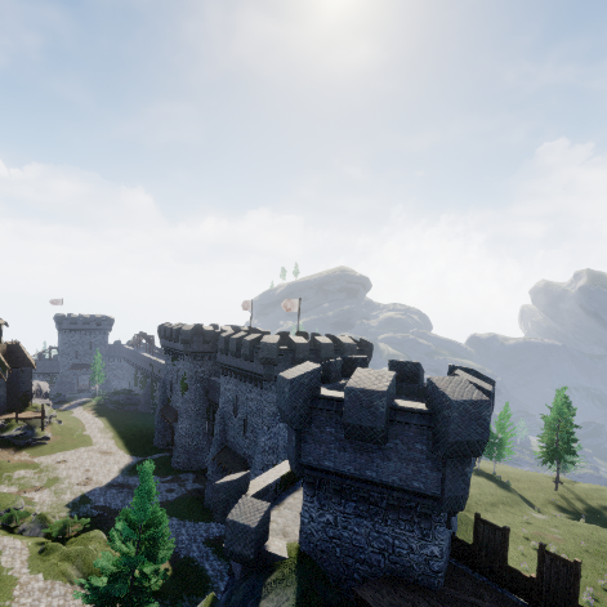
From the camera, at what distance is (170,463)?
49.0 metres

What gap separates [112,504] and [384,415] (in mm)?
35429

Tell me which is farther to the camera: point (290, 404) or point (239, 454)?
point (239, 454)

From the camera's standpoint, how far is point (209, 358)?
1986 inches

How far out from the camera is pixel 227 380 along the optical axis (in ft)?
128

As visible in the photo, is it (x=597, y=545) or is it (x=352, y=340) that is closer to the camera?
(x=352, y=340)

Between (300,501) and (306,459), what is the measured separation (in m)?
7.97

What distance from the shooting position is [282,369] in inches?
1294

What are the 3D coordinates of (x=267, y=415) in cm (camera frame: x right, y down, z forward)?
(-303, 932, 3274)

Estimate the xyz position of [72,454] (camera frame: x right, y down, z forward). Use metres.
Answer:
(-29.29, 19.37, 48.21)

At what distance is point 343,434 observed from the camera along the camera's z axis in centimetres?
1407

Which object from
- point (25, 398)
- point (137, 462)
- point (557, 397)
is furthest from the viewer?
point (557, 397)

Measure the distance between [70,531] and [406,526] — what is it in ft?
85.5

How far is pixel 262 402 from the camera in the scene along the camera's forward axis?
109ft

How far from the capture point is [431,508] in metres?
12.9

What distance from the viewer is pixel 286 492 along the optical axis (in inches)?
862

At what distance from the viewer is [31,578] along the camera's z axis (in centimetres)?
2236

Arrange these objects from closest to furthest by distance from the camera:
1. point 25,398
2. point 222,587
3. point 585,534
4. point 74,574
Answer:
point 74,574
point 222,587
point 585,534
point 25,398

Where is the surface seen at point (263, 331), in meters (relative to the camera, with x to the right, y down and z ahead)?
(-4.41, 3.33, 43.56)

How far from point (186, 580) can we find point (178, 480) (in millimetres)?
18178

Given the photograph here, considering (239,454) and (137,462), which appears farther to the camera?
(137,462)

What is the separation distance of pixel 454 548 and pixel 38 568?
24876mm

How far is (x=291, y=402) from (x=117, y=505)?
32.6m
